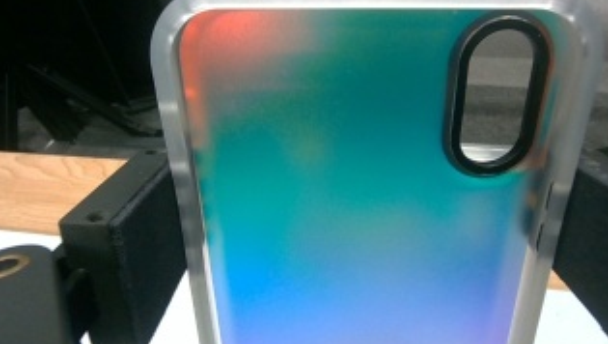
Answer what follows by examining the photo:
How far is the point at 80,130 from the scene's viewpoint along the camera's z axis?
1505 mm

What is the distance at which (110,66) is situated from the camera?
1.313m

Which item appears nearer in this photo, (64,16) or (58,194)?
(58,194)

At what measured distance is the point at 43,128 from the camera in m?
1.573

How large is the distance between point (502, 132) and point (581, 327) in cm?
109.6

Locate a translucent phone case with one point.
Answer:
[338, 229]

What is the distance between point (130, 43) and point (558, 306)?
4.550ft

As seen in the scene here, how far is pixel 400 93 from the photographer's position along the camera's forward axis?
0.245 ft

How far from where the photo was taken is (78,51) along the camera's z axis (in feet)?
4.215

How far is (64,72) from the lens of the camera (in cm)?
136.4

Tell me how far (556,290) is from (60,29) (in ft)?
4.550

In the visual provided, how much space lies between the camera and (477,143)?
1.200 metres

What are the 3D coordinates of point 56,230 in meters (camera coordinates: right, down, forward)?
(-0.214, 0.051, 0.377)

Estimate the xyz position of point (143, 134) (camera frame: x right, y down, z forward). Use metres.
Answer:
(-0.522, -0.123, 1.409)

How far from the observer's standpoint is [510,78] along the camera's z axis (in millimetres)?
1360

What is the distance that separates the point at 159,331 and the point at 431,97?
0.859ft

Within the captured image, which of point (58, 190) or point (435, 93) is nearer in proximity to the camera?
point (435, 93)

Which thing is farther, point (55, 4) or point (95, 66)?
point (95, 66)
